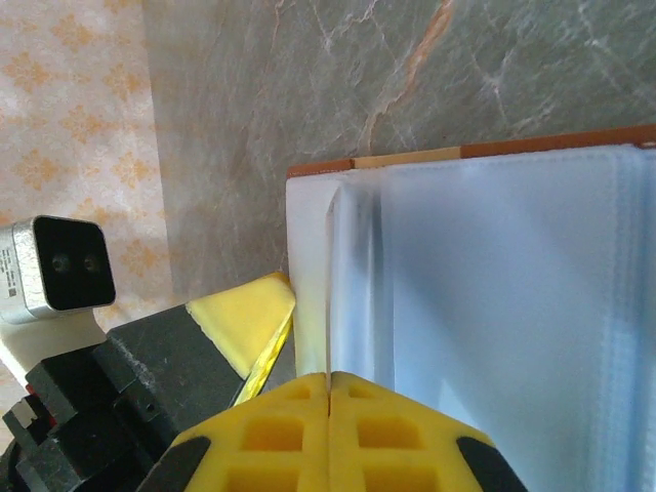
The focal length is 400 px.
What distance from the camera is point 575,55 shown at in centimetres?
7.3

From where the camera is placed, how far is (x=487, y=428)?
8.9cm

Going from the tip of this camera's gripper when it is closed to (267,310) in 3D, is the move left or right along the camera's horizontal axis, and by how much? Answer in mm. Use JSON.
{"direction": "left", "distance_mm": 26}

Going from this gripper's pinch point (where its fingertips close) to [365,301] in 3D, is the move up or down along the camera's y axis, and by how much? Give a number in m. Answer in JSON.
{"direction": "up", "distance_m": 0.017}

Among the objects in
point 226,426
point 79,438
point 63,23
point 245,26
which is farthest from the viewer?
point 63,23

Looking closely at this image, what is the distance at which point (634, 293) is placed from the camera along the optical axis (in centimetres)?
6.2

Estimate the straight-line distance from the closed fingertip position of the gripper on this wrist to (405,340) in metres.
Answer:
0.028

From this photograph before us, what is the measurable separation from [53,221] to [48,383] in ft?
0.237

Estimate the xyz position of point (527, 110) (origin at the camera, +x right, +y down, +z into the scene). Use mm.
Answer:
(40, -27, 82)

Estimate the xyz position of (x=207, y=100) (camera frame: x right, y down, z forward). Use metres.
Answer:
(-0.095, -0.108, 0.303)

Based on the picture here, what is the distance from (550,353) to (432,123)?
0.063m

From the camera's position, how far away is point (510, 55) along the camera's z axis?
8.4 cm

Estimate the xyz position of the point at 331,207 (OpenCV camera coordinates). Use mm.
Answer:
(0, -12, 132)

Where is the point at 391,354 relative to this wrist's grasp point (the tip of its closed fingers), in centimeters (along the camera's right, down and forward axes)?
(1.7, -0.3, 2.4)

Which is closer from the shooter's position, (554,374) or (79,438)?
(554,374)

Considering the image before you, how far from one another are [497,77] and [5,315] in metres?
0.201

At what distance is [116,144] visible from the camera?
24.70 inches

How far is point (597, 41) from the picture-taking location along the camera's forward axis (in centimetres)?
7.0

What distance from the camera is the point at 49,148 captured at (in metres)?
0.583

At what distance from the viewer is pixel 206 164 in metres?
0.325

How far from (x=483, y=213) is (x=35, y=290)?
0.571 feet

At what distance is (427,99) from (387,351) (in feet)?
0.233

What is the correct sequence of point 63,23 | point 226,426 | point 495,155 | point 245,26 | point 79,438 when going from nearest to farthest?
point 226,426
point 495,155
point 79,438
point 245,26
point 63,23

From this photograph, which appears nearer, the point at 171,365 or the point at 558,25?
the point at 558,25

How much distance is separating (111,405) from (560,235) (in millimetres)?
162

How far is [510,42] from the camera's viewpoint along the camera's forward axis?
84 millimetres

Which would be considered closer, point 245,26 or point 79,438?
point 79,438
